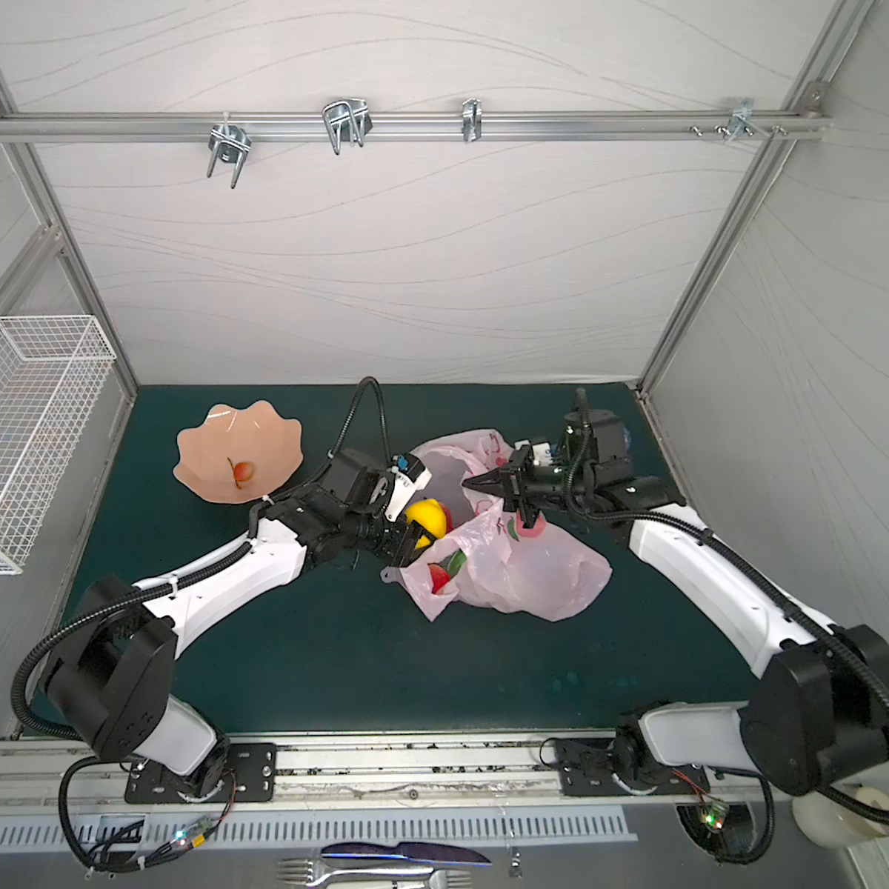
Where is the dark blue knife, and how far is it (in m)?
(413, 851), 0.694 m
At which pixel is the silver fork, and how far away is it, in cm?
(307, 870), 67.2 cm
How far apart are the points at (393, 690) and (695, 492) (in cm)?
75.3
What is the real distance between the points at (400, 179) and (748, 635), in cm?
80.5
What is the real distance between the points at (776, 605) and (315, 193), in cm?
85.5
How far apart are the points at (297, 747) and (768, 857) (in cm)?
62.7
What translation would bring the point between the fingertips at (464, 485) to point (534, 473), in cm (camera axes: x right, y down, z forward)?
8.1, -2.3, -7.6
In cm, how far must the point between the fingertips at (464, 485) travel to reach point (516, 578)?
14.9
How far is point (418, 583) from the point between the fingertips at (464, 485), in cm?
15.9
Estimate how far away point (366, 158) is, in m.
0.895
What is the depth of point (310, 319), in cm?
113.4
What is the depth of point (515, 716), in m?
0.814
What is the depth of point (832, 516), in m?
0.785
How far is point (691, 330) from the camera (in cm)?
113.9
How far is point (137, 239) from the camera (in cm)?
99.6
